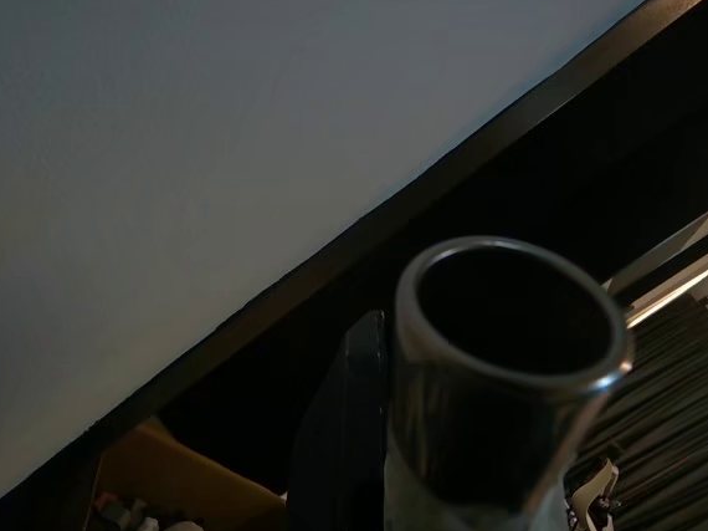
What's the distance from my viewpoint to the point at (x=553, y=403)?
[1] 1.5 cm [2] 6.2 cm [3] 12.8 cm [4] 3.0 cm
2
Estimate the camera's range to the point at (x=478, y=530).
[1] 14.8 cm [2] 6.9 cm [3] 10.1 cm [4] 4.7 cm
2
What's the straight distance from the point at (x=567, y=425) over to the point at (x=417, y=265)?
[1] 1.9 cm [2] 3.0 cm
2
